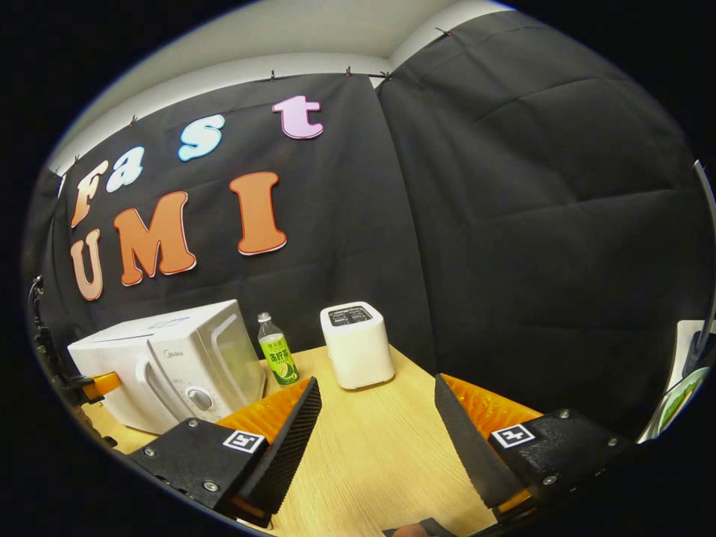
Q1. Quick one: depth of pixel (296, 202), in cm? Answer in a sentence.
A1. Pixel (296, 202) lies at roughly 81.8cm from the camera.

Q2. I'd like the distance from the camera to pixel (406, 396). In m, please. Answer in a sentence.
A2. In camera coordinates, pixel (406, 396) has a depth of 0.384m.

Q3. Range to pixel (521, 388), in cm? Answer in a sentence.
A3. The distance from the camera to pixel (521, 388) is 54.9cm.

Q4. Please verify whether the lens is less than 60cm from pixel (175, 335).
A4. yes

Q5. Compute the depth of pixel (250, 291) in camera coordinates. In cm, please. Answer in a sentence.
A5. In this image, the depth of pixel (250, 291) is roughly 76.3cm.

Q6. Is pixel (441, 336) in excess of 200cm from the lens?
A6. no

